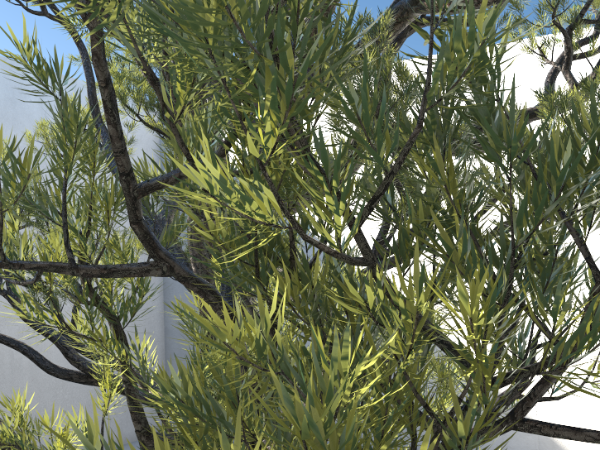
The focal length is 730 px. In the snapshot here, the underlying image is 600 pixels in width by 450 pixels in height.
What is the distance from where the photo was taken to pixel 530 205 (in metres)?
0.30

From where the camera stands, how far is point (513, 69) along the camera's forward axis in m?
4.83

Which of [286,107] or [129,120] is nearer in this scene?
[286,107]

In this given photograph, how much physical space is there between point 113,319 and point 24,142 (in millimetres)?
4730

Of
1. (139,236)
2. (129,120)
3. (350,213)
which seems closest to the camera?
(350,213)

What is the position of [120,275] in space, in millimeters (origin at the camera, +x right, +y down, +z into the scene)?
(-113, 31, 457)

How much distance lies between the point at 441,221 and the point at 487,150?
0.07 meters

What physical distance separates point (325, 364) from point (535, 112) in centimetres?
162

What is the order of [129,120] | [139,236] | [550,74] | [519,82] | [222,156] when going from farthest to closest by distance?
[129,120]
[519,82]
[550,74]
[139,236]
[222,156]

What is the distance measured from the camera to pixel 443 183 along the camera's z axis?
0.30 metres

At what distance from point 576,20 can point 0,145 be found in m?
1.62

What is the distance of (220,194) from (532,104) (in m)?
4.56

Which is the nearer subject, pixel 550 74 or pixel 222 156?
pixel 222 156

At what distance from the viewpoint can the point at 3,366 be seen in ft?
15.3

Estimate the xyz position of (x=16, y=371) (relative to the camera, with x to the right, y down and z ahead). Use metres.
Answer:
(-1.86, 0.96, 4.74)

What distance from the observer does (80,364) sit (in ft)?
6.45

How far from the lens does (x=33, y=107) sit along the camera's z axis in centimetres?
504

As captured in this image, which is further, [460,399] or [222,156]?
[222,156]

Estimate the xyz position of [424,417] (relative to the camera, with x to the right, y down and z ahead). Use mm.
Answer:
(59, 91, 340)

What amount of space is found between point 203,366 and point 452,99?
0.30 m

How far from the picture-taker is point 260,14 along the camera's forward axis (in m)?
0.22

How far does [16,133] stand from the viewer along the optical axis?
4.90m

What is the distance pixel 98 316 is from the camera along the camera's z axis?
58 cm
